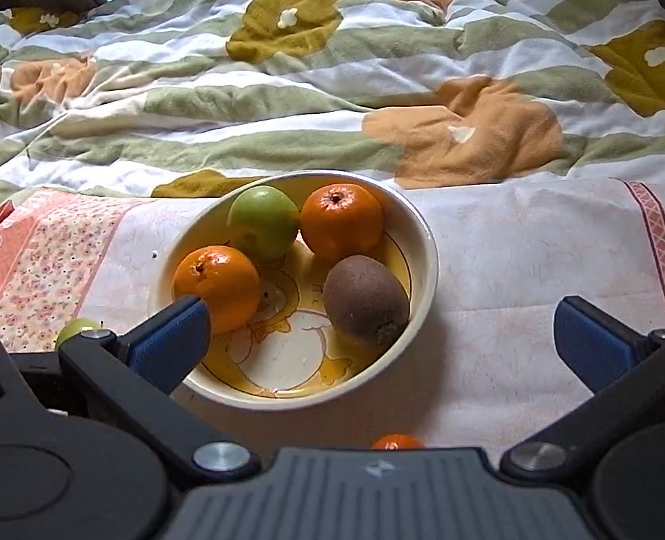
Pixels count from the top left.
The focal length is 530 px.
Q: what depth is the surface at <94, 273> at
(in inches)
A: 17.6 inches
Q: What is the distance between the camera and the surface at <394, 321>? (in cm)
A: 31.9 centimeters
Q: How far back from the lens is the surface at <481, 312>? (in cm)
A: 34.9 centimeters
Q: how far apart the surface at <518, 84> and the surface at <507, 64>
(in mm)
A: 55 millimeters
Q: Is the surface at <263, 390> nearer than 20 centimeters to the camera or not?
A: no
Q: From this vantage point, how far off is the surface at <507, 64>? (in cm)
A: 77.2 centimeters
